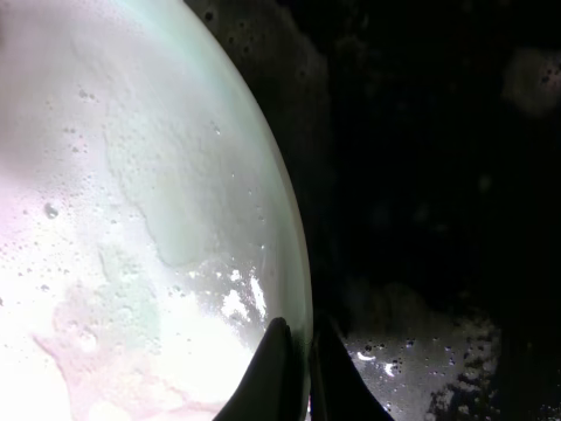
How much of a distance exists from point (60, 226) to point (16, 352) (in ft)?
0.142

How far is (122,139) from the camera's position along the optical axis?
104 mm

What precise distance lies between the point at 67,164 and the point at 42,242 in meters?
0.026

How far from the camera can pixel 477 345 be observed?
0.096 metres

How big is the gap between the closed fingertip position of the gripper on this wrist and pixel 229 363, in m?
0.021

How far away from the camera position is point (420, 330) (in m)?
0.098

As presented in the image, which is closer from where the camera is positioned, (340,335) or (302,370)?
(302,370)

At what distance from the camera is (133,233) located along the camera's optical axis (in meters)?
0.108

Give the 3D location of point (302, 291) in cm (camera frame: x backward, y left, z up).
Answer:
(-9.6, -0.6, -2.1)

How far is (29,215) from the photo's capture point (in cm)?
11.4

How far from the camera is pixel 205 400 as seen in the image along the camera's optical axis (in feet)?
0.356

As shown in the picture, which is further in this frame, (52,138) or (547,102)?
(52,138)

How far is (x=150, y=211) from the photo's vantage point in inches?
4.15

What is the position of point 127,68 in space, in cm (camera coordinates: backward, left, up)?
(-10.1, 4.0, 3.8)

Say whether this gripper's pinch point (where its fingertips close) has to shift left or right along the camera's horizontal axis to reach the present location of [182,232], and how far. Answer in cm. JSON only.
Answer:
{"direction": "left", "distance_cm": 2.9}

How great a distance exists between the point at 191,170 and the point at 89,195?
3.3cm

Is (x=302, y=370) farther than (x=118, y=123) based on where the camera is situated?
No

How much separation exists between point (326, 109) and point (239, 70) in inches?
0.98

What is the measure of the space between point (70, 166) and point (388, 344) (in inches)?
3.99

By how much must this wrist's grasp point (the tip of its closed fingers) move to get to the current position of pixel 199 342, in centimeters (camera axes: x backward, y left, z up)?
(-1.1, 2.5, -0.2)

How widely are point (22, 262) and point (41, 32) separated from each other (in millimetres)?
66

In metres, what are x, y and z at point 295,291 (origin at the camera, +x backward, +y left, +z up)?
(-0.097, -0.004, -0.021)

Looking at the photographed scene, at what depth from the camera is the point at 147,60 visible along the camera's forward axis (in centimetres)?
10.0

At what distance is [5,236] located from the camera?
116 mm

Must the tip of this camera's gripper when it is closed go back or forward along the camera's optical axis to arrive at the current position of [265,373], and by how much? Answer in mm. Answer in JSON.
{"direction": "back", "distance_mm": 28}
